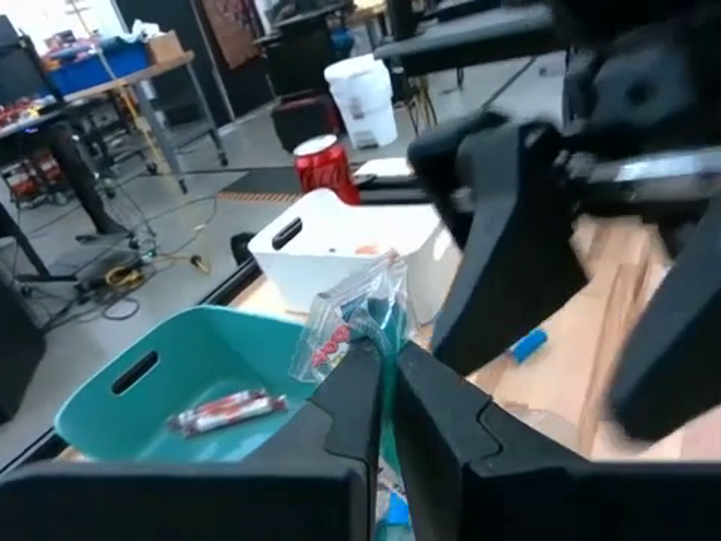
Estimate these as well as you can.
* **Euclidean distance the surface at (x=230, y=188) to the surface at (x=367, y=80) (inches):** 53.3
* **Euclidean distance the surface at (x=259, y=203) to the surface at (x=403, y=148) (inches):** 43.1
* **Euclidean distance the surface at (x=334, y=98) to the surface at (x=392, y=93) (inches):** 16.7
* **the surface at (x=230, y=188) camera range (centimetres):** 384.6
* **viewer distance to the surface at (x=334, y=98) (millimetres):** 3530
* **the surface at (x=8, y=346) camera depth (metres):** 2.123
